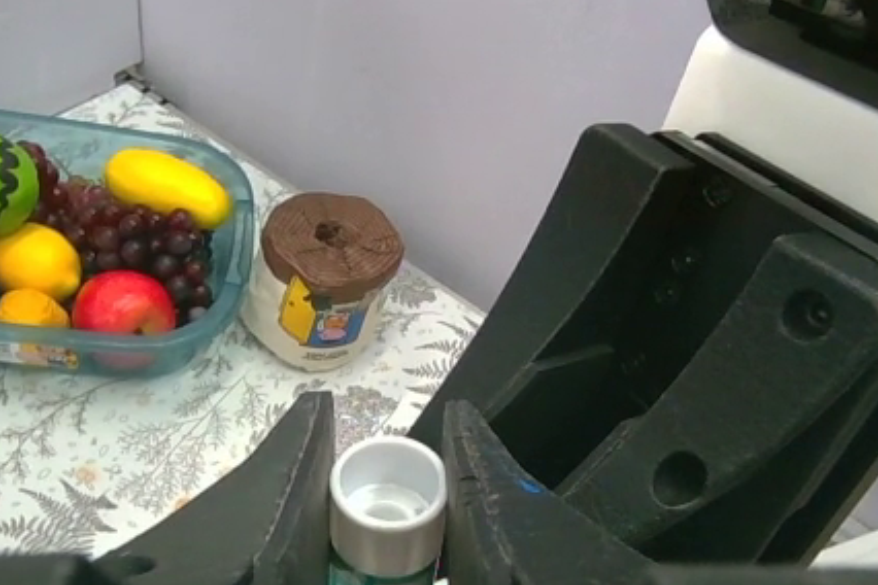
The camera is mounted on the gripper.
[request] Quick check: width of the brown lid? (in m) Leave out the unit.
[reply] 0.110
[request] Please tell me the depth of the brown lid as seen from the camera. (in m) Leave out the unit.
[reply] 0.671
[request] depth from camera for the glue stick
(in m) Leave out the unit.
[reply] 0.133
